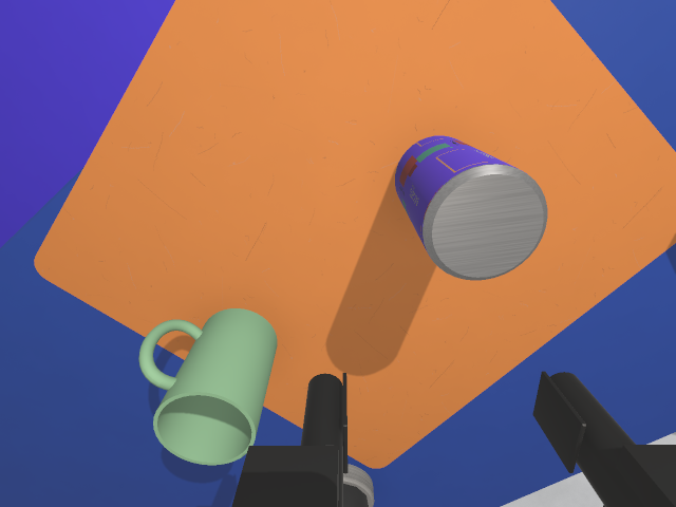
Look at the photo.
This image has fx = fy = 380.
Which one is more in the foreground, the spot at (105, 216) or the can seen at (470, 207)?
The nearer one is the can seen at (470, 207).
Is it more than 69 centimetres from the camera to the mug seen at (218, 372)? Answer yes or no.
No.
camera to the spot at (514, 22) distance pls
Close to 26.6 centimetres.
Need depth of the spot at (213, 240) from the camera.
The camera is 33.5 centimetres from the spot at (213, 240).
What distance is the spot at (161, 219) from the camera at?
Approximately 32.7 centimetres.
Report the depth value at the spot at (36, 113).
Around 92.3 centimetres.
